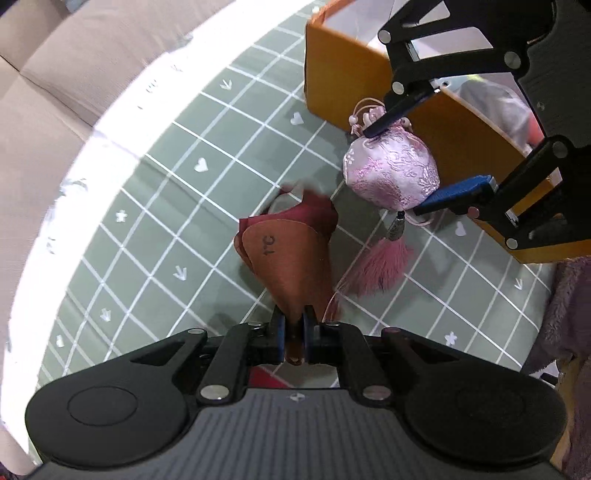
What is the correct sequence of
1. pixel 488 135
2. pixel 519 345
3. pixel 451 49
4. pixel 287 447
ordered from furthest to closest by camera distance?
pixel 451 49 → pixel 519 345 → pixel 488 135 → pixel 287 447

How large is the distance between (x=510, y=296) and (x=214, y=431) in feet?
0.919

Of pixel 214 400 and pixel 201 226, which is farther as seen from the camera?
pixel 201 226

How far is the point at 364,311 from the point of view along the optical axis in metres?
0.214

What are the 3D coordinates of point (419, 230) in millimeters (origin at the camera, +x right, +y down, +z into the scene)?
(105, -14, 221)

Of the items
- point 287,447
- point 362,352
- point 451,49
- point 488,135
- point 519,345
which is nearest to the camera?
point 287,447

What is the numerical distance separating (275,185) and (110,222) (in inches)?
6.85

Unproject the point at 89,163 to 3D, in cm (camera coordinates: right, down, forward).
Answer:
(-24.8, -10.0, 24.8)

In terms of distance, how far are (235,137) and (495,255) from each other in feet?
0.895

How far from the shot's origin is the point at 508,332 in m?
0.204

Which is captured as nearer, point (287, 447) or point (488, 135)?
point (287, 447)

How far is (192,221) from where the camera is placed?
0.229 m

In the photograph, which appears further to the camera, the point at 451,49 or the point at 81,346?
the point at 451,49

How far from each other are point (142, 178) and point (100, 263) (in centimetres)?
9.7

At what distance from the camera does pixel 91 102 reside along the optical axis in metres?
0.273

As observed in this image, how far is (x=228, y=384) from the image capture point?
0.204 ft

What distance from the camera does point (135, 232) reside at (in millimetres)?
231

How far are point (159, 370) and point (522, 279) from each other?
0.305 meters

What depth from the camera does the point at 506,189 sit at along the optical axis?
0.399 ft

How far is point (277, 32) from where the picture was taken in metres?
0.258

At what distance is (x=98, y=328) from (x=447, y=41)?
21.20 inches

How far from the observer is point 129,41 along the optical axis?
27.1 cm

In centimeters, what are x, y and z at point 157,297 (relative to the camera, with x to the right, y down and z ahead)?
(-12.5, 4.6, 22.1)
